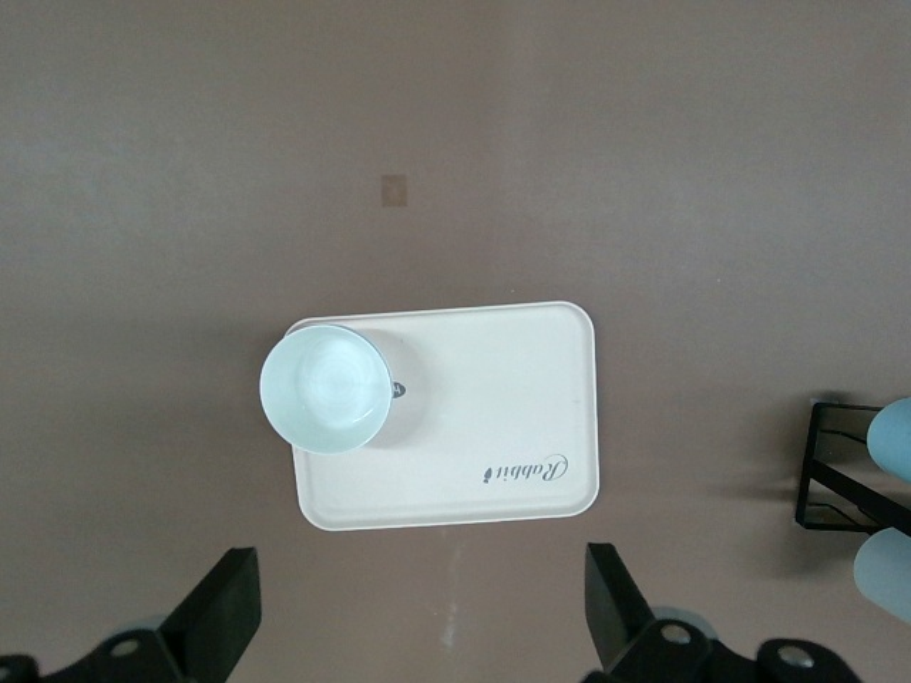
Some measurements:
**Question:** From the jaws, how far left or right is the tray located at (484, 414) (inches)?
**Answer:** 1.4 right

**Question:** how far ahead along the gripper direction is the white cup
In inches, please. Digits only.
**Answer:** 14.9

**Question:** What's the depth of the tray in this frame (inches)? Digits only.
**Answer:** 22.0

